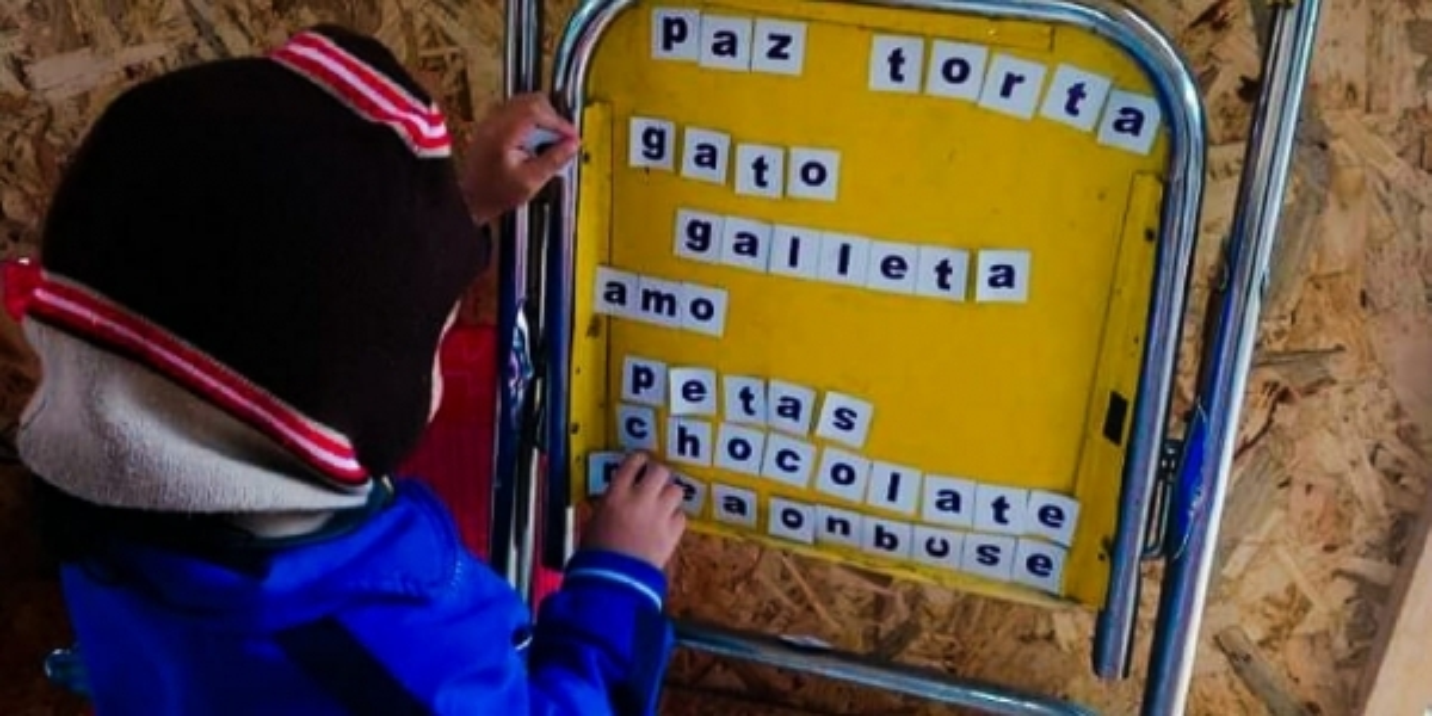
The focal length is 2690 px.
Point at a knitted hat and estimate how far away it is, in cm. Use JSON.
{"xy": [273, 247], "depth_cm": 126.7}
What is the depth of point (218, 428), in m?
1.292
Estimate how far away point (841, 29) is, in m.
1.534
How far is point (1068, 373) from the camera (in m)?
1.585
